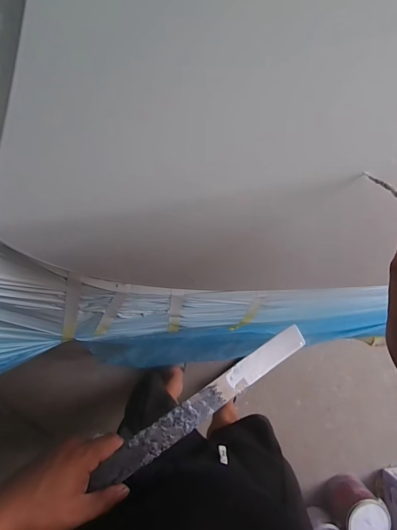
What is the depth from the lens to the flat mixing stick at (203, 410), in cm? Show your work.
Edge pixels: (88, 486), (303, 336)
True size across the view ≈ 30.7 cm
Size in the image = √((303 − 88)² + (486 − 336)²) = 262 px
Focal length ≈ 310 px
Distance from the camera = focal length × true size ÷ size in the image = 310 × 30.7 ÷ 262 = 36.3 cm
